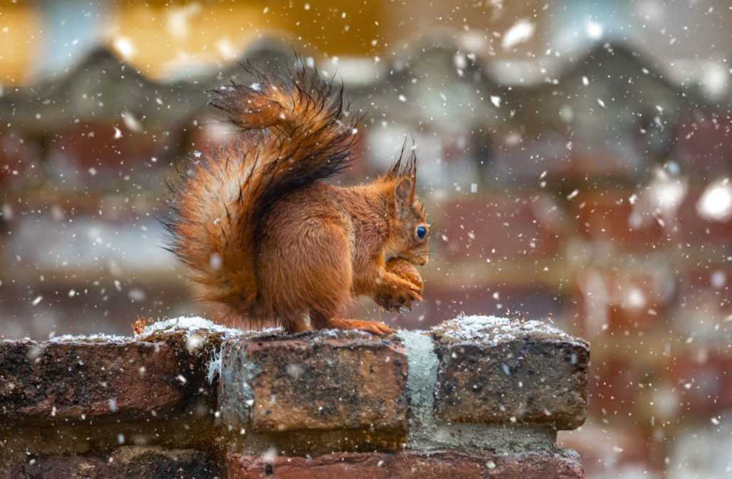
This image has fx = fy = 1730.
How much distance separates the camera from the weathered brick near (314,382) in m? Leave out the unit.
1.112
